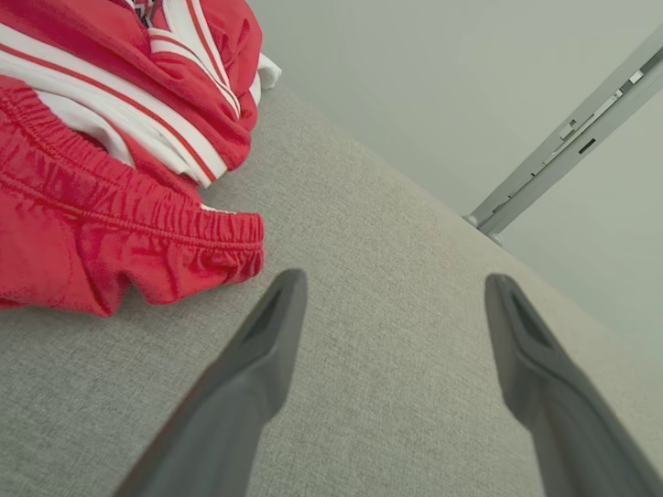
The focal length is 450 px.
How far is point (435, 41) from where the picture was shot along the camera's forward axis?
2.469 ft

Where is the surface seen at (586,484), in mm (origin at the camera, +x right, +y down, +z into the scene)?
(35, 32, 56)

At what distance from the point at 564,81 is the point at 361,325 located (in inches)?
26.71

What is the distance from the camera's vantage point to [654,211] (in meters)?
0.805

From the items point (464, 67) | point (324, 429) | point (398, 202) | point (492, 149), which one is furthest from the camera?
point (492, 149)

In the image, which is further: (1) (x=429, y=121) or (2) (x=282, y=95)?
(1) (x=429, y=121)

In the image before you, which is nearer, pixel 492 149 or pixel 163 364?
pixel 163 364

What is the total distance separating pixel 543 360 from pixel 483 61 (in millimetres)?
787

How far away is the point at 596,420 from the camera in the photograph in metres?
0.063

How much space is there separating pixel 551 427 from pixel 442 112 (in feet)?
2.661

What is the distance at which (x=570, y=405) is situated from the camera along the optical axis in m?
0.066

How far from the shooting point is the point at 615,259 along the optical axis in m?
0.871

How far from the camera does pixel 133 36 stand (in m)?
0.262

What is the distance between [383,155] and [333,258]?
1.994 ft

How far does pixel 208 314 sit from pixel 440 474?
0.509 ft

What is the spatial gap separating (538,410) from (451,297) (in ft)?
0.967

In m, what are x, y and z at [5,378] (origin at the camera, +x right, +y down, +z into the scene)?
(-0.121, 0.049, 0.175)

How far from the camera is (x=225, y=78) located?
0.294 m

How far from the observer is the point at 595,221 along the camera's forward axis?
0.845 m

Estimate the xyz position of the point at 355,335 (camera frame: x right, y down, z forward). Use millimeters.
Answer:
(15, 54, 274)

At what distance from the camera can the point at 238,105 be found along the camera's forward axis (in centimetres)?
28.9

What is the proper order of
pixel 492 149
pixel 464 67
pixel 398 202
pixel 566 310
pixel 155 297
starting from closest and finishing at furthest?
pixel 155 297 < pixel 398 202 < pixel 566 310 < pixel 464 67 < pixel 492 149

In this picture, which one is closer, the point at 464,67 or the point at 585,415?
the point at 585,415
